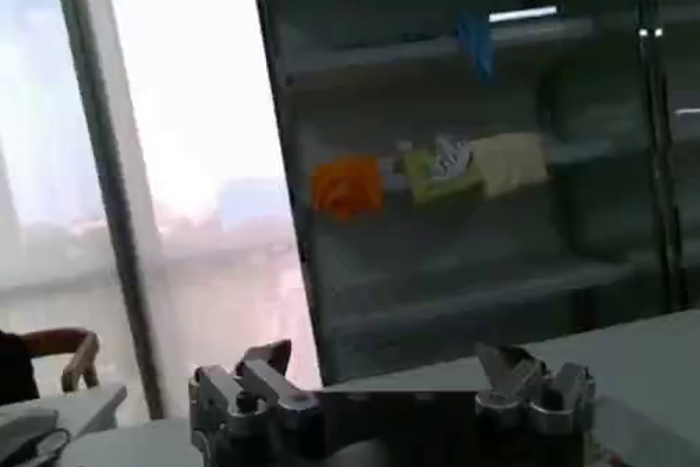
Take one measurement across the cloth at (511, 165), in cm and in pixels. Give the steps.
Real span ≈ 14.9 cm
Edge pixels: (502, 134), (518, 186)
Span in pixels = √((518 − 502)² + (186 − 134)²) = 54 px
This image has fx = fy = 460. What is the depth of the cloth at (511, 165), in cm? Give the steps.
Depth = focal length × real span ÷ span in pixels = 460 × 14.9 ÷ 54 = 126.9 cm
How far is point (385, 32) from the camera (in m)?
1.60
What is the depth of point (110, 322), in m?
1.79
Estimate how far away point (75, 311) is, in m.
1.77
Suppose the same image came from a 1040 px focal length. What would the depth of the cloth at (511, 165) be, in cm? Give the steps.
Depth = focal length × real span ÷ span in pixels = 1040 × 14.9 ÷ 54 = 287.0 cm
